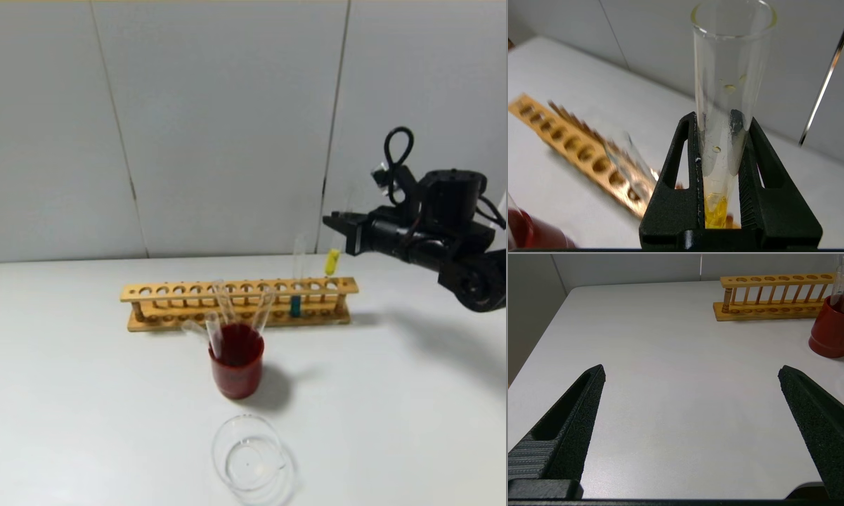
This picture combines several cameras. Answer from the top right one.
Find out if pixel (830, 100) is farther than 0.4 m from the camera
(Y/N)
N.
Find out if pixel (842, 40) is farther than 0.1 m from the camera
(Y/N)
Y.
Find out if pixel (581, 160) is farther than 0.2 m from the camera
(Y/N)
Y.
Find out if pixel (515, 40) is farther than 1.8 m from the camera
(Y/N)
N.
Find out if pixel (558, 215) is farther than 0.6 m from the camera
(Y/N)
N.
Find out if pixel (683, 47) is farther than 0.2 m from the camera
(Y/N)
Y.
